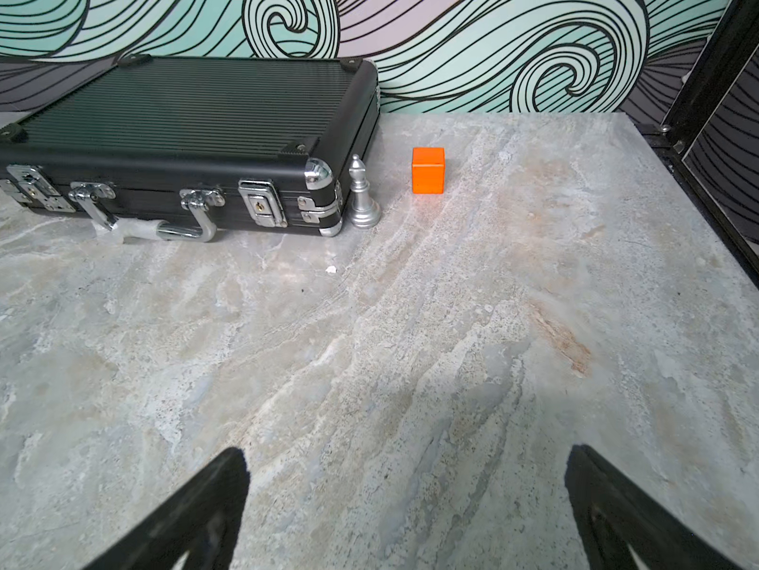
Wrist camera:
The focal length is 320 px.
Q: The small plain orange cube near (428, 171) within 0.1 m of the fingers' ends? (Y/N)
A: N
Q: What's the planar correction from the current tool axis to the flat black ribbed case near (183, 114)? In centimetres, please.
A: left by 19.5 cm, up by 8.4 cm
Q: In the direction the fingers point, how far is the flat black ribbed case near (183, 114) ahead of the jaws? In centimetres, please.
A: approx. 25.0 cm
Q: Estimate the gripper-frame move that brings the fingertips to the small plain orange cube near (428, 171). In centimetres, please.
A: right by 2.2 cm, up by 4.1 cm, forward by 23.9 cm
